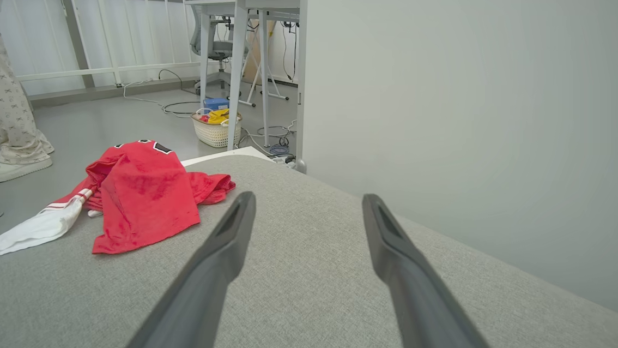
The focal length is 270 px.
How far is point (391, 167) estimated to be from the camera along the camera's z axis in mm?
661

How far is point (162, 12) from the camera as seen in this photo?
8.478 feet

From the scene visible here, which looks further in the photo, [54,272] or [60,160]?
[60,160]

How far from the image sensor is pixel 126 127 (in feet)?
5.91

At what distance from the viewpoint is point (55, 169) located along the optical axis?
125.7cm

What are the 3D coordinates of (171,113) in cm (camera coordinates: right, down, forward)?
(-110.5, -49.1, 211.2)

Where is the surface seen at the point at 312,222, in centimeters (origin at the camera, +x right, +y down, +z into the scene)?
(0.5, 7.1, 39.4)

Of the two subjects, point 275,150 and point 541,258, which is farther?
point 275,150

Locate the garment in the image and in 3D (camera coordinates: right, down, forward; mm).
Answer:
(147, 198), at (-233, 35, 377)

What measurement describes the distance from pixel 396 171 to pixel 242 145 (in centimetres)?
114.6

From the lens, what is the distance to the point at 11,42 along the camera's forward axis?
1.83 meters

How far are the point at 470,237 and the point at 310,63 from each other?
1.877 feet

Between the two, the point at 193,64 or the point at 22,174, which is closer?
the point at 22,174

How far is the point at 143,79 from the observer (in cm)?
268.5

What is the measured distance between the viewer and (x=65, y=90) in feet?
7.36

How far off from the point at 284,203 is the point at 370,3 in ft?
1.51

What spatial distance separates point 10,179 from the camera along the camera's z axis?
1.16 m

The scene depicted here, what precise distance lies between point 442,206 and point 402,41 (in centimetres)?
36.4
